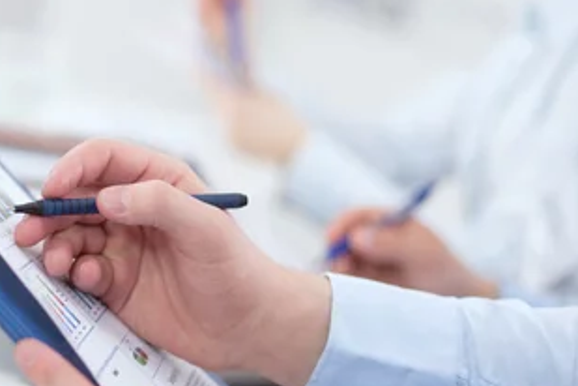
Seen from the camera, the pen located at 92,205 lies at a depth of 98.4 centimeters.
